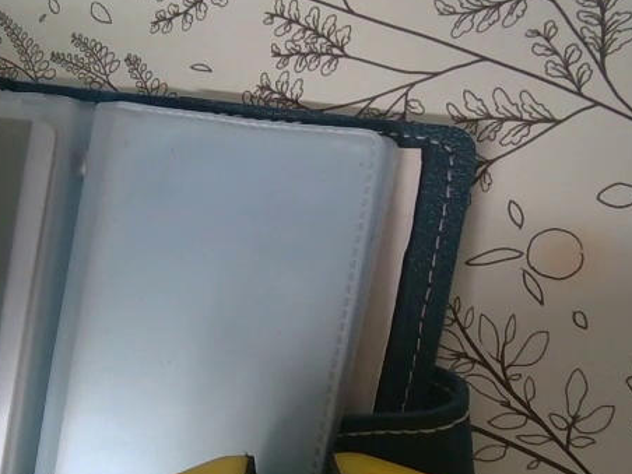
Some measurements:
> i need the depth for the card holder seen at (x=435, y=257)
9.3 cm.
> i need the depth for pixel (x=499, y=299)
9.7 cm.
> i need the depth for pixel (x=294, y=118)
10.8 cm.
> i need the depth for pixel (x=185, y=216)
9.9 cm.
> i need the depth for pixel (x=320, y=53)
10.9 cm.
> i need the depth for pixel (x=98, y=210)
10.4 cm.
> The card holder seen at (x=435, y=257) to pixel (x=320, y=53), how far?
4.6 cm.
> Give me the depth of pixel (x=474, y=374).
9.7 cm.
